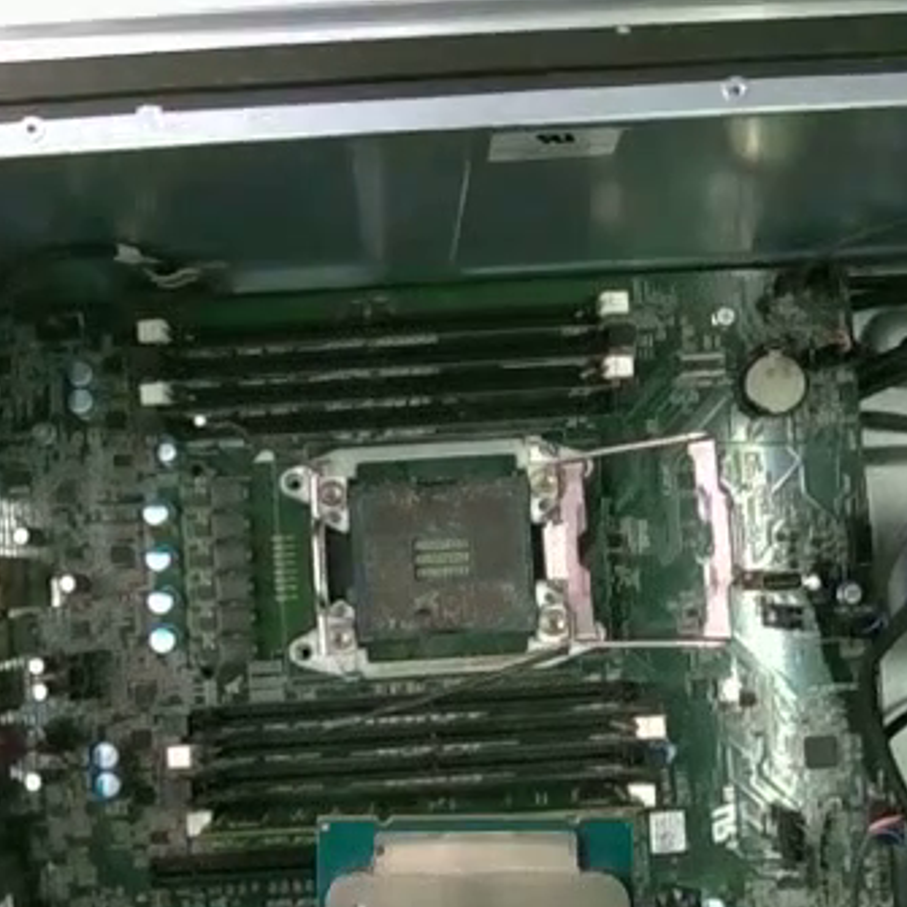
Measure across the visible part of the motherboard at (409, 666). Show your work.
Real size ≈ 28.0 cm
Opposite edges: (5, 665), (847, 668)
Size in the image = √((847 - 5)² + (668 - 665)²) = 842 px
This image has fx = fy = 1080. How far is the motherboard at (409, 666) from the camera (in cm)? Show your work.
Distance = focal length × real size / size in the image = 1080 × 28.0 / 842 = 35.9 cm
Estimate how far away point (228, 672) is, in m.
0.355
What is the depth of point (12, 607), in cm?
34.8
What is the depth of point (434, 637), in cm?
35.5
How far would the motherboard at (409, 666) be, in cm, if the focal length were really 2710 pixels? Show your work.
Distance = focal length × real size / size in the image = 2710 × 28.0 / 842 = 90.1 cm
